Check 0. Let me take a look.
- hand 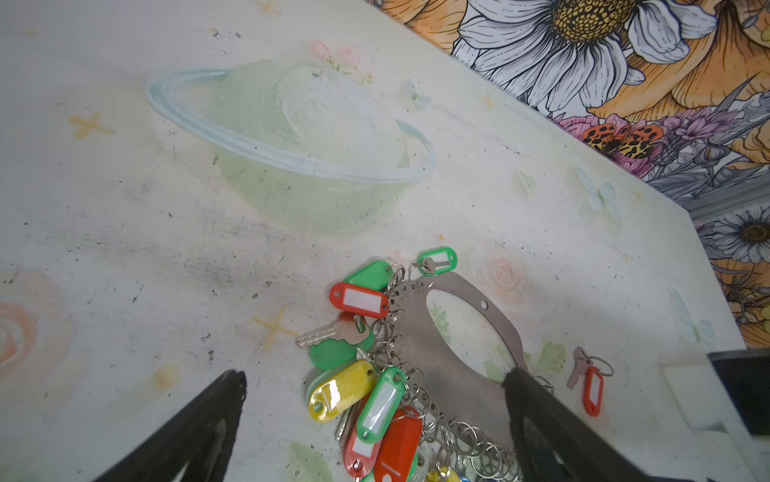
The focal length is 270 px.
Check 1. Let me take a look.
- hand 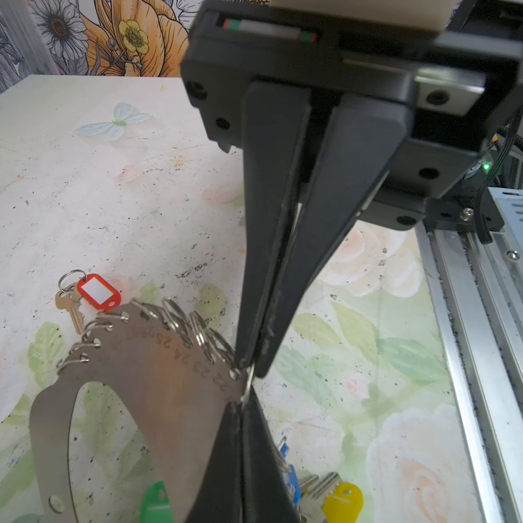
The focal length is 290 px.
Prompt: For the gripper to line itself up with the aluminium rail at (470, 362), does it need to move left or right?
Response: right

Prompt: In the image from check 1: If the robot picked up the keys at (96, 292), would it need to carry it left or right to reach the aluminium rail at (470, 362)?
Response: right

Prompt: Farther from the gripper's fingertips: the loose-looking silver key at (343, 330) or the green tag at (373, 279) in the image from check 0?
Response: the green tag

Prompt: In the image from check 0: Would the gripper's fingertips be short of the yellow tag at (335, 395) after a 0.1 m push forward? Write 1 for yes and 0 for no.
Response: 0

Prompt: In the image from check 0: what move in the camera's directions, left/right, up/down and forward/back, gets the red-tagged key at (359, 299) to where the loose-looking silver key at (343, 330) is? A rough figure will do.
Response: 0.01 m left, then 0.02 m down, then 0.01 m back

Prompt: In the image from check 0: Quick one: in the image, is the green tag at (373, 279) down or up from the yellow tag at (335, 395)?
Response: up

